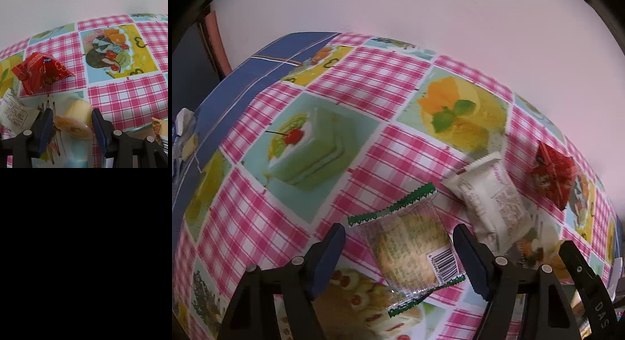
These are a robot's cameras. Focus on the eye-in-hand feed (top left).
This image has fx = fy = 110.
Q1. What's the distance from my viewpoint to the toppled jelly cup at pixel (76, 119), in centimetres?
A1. around 10.7 centimetres

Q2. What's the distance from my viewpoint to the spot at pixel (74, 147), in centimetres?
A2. around 12.7 centimetres

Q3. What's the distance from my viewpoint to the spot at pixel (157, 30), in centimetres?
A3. around 18.6 centimetres

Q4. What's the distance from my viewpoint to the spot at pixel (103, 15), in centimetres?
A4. around 23.1 centimetres

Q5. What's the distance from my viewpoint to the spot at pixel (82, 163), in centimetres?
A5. around 11.4 centimetres

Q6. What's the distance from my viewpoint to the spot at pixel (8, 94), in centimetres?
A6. around 16.9 centimetres

